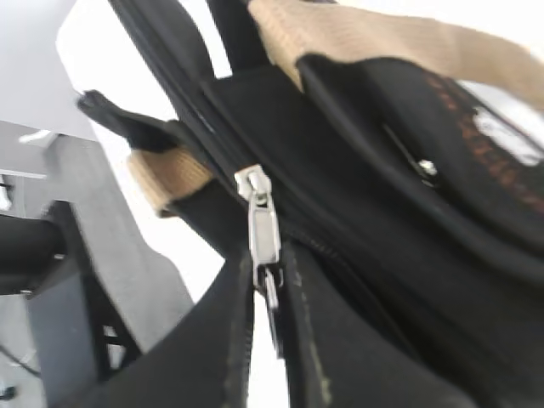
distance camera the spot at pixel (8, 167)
2007 millimetres
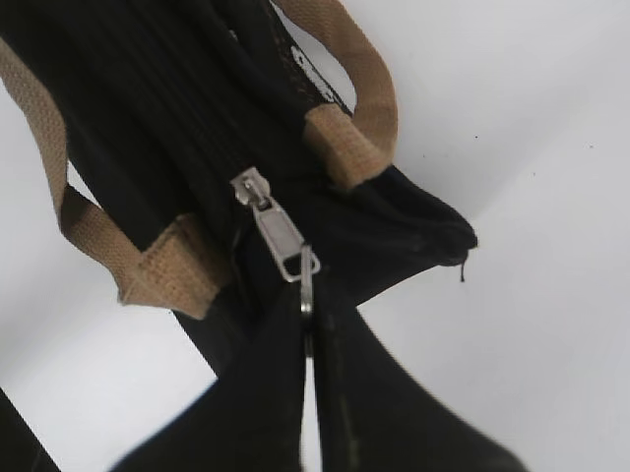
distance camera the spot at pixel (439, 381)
330 millimetres
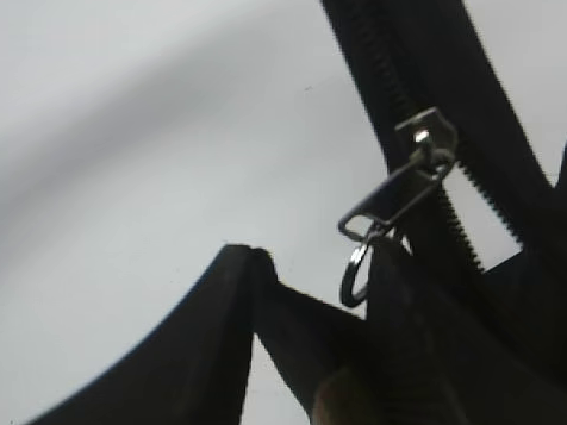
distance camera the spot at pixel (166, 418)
66 millimetres
